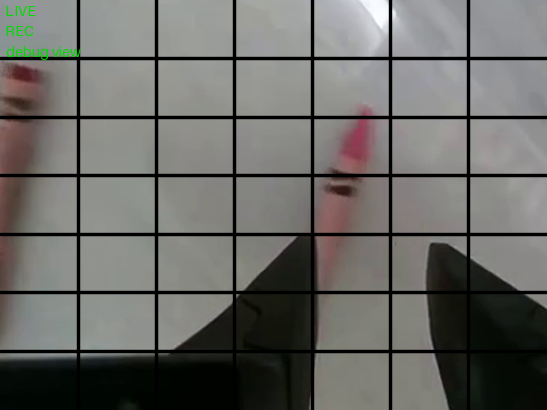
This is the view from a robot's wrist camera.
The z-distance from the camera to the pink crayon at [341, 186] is 5.1 inches.
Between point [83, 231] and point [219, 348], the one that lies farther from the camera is point [83, 231].
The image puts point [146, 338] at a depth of 5.7 inches.
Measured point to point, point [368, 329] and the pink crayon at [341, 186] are 1.6 inches apart.
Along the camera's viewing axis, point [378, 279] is 5.3 inches out.
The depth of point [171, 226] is 5.5 inches.
